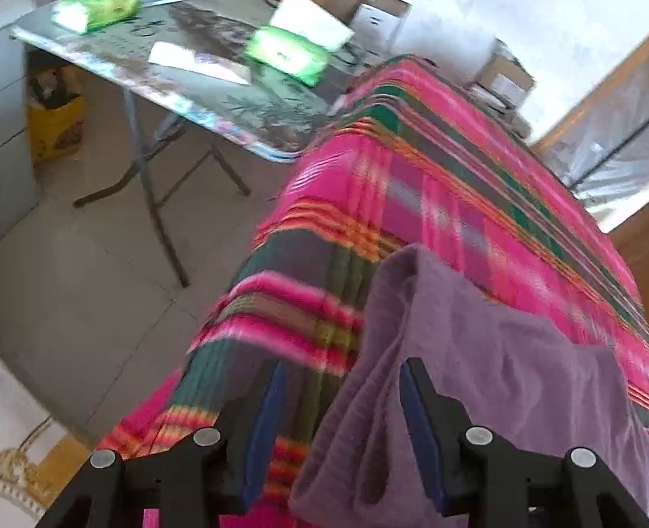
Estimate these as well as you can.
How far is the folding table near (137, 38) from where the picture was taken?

About 42.5 centimeters

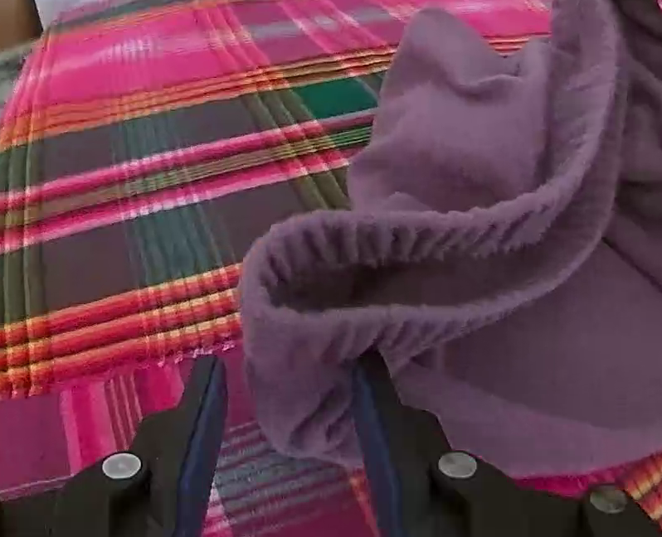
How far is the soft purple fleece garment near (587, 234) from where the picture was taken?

About 14.4 centimeters

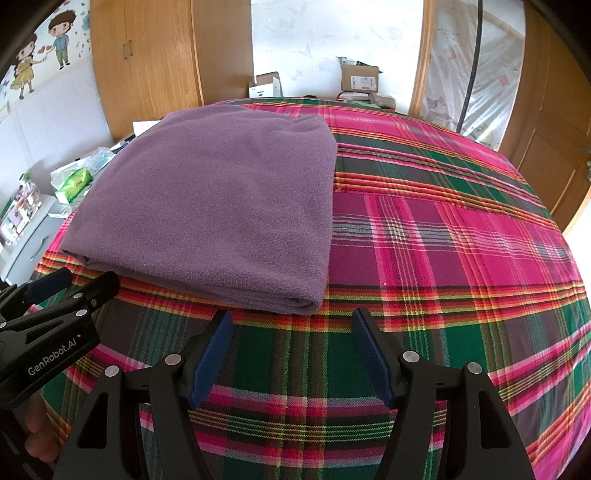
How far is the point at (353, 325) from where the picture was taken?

About 11.0 centimeters

